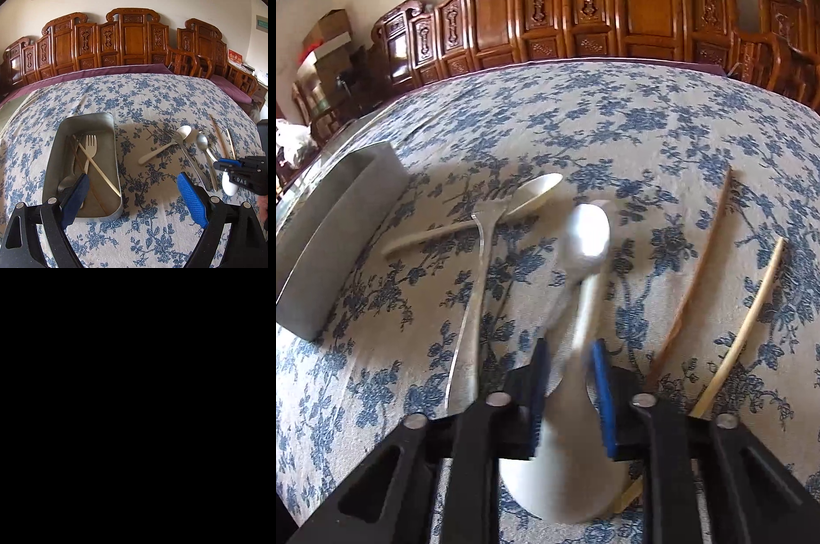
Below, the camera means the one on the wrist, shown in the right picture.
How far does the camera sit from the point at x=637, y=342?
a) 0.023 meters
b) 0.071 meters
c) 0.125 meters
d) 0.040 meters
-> c) 0.125 meters
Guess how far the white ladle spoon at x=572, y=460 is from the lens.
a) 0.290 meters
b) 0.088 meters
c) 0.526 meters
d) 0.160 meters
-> b) 0.088 meters
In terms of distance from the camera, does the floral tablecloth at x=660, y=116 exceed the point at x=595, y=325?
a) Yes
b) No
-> a) Yes
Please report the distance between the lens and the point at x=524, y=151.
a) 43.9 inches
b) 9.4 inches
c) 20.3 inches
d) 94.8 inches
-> b) 9.4 inches
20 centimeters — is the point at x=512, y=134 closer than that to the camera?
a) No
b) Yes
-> a) No
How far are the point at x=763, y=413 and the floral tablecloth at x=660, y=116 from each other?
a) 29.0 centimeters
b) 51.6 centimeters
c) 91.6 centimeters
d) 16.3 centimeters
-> a) 29.0 centimeters
